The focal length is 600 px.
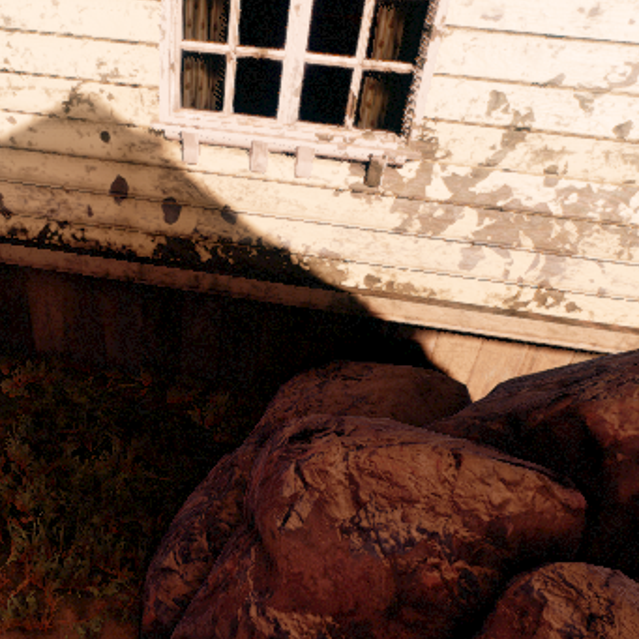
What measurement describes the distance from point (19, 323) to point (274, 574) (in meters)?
3.22

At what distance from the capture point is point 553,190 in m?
3.52

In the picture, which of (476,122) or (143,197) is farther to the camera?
(143,197)

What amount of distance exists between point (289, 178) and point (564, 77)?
1.44 meters

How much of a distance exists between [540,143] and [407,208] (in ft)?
2.39

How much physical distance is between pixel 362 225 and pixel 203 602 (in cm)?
228

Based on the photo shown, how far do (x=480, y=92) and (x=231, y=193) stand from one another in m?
1.42

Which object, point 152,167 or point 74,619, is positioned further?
point 152,167

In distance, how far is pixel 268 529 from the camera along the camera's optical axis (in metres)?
1.89

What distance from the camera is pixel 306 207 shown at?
11.8 ft

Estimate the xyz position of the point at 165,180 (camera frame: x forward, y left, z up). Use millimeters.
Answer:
(3533, 939, 826)

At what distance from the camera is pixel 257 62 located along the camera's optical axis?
10970 millimetres

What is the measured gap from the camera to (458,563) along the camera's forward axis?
5.50ft

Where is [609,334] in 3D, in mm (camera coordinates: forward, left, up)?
(3811, -1650, -101)

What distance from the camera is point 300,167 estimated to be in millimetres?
3446

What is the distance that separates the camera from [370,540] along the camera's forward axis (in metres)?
1.73

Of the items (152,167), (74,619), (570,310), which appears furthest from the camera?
(570,310)

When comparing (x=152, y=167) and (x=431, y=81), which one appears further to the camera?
(x=152, y=167)

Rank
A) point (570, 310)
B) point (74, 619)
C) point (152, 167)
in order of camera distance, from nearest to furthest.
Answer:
point (74, 619) → point (152, 167) → point (570, 310)

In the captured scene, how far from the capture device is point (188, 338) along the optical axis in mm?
4185

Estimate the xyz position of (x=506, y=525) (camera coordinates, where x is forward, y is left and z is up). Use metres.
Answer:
(1.67, -0.48, -0.55)

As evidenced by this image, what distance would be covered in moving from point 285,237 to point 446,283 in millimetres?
1015

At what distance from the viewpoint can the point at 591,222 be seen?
11.8ft
